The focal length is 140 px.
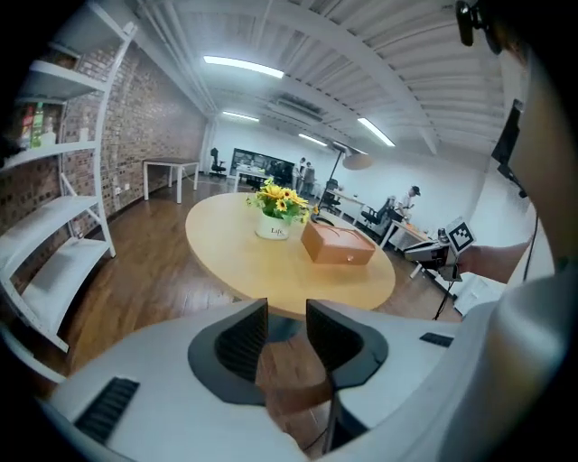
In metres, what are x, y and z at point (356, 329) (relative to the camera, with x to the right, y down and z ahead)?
(0.035, 0.053, 0.058)

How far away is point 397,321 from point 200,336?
10.3cm

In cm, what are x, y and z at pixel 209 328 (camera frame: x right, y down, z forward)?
(-4.2, 5.1, 5.4)

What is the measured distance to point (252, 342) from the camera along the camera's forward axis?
0.07m

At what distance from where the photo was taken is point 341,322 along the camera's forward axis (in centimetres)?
6.8

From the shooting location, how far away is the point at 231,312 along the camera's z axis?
0.240ft

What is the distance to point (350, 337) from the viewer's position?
59 millimetres

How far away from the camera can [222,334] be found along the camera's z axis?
0.05m

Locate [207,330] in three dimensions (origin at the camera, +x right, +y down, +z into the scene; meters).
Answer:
(-0.042, 0.051, 0.052)

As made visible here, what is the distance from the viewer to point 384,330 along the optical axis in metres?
0.05

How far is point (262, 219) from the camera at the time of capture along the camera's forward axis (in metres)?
0.45

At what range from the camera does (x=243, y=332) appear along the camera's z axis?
0.07 metres

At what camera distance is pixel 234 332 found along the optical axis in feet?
0.20
